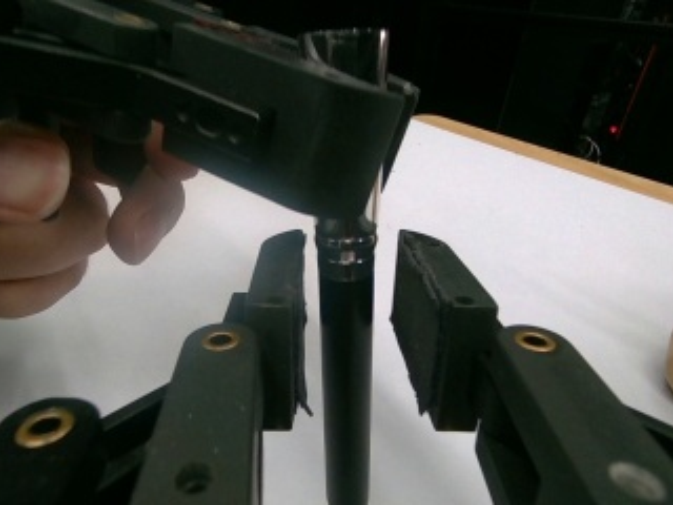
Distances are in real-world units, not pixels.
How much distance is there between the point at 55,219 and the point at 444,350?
11.2 centimetres

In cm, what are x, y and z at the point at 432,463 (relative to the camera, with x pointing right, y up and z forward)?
(3.6, -8.0, 17.4)

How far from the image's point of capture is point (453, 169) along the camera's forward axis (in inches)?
16.79

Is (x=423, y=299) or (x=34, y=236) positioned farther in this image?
(x=34, y=236)

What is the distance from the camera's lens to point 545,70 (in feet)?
4.459

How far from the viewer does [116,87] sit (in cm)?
7.7

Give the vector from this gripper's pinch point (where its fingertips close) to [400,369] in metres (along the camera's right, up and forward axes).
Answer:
(0.027, -0.048, 0.102)

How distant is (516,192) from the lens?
1.274 feet

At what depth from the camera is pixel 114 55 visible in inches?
2.95

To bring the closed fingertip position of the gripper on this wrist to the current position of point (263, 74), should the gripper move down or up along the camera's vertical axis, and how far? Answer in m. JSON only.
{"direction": "up", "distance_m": 0.035}

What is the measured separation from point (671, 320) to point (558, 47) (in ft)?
4.359

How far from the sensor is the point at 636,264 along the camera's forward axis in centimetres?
30.0

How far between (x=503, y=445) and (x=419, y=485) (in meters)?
0.109

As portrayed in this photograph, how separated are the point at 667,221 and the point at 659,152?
1555mm

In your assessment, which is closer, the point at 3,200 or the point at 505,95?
the point at 3,200

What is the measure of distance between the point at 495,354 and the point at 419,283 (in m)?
0.020

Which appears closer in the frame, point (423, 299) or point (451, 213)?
point (423, 299)

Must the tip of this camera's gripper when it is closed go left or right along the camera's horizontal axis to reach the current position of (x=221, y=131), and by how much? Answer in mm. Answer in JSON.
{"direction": "left", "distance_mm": 22}

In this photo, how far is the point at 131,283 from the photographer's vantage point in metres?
0.262

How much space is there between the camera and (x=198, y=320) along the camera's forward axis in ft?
0.776

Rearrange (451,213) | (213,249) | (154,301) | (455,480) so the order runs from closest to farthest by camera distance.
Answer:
(455,480) < (154,301) < (213,249) < (451,213)

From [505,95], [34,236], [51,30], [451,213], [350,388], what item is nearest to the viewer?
[51,30]

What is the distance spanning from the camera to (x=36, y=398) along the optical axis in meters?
0.189

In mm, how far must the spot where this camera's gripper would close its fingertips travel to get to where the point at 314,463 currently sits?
95

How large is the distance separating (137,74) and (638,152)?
2.016 m

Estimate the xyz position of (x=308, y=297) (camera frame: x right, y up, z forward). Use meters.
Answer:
(-0.016, -0.026, 0.258)

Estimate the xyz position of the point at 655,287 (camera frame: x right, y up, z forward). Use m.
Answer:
(0.187, -0.020, 0.278)
